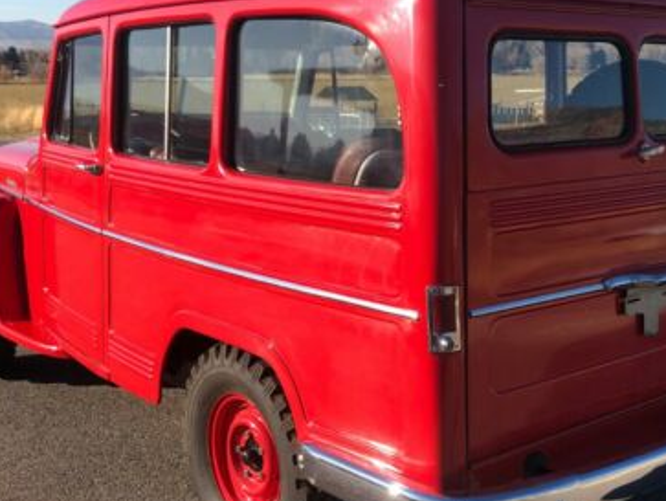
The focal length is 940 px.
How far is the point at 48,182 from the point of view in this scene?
15.7 feet

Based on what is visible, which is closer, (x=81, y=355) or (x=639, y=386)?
(x=639, y=386)

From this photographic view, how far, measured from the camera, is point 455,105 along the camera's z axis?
2.69 meters

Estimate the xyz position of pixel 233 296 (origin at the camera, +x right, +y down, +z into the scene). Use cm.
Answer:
(-34, 16, 331)

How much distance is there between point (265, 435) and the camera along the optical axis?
3367 millimetres

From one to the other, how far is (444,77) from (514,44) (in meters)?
0.34

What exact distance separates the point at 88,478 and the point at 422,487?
6.91 feet

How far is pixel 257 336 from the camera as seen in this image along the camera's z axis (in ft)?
10.5

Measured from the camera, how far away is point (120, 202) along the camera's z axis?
13.1ft

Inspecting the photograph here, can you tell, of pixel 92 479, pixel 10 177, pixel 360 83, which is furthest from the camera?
pixel 10 177

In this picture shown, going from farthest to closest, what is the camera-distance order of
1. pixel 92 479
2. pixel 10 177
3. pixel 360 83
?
pixel 10 177 → pixel 92 479 → pixel 360 83

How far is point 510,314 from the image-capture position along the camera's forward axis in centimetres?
280

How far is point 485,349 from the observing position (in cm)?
276

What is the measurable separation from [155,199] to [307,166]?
35.2 inches

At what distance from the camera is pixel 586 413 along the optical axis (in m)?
3.10

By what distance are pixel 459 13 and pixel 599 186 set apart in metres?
0.77

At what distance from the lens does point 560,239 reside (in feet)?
9.56

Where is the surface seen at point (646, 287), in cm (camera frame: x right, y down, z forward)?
(108, 13, 315)

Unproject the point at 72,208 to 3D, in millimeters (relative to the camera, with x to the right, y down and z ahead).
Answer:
(-1209, -193, 4491)

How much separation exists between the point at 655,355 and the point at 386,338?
114 cm

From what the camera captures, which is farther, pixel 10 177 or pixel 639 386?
pixel 10 177

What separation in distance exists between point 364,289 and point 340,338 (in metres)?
0.19
